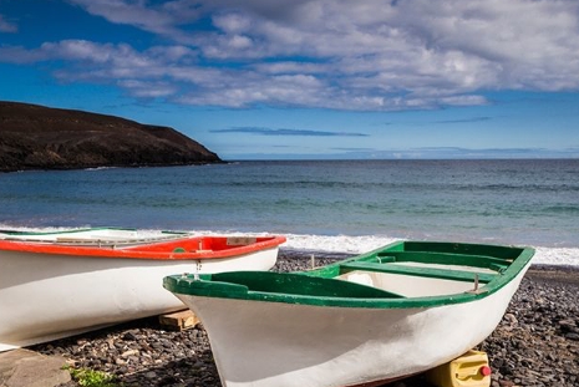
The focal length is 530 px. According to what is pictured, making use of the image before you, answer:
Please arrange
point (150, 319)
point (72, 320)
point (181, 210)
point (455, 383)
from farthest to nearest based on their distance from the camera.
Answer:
point (181, 210) > point (150, 319) > point (72, 320) > point (455, 383)

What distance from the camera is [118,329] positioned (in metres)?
7.63

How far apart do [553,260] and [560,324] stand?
824cm

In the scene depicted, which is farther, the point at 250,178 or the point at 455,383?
the point at 250,178

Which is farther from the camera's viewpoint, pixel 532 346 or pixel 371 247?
pixel 371 247

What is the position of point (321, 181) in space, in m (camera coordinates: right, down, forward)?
(4.14, -1.50, 66.31)

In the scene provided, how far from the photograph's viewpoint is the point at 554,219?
25.9 m

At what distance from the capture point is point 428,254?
7.77m

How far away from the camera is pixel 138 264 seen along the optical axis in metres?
7.06

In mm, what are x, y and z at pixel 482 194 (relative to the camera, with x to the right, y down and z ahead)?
(15855, 140, 42621)

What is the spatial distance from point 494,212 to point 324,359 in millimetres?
27857

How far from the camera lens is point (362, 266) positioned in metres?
6.60

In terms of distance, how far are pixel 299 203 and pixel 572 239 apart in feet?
68.1

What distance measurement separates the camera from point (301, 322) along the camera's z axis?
396 centimetres

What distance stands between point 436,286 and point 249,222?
847 inches

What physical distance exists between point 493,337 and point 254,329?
4800mm

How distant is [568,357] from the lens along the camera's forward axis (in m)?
6.61

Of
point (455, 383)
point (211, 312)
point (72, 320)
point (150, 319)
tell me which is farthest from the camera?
point (150, 319)

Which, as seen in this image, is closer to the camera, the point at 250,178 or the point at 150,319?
the point at 150,319

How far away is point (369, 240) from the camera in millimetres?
19571

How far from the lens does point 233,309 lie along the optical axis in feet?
12.7

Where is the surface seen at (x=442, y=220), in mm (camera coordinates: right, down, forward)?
(7796, 1415, 26414)

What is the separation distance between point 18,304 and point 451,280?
16.8 feet
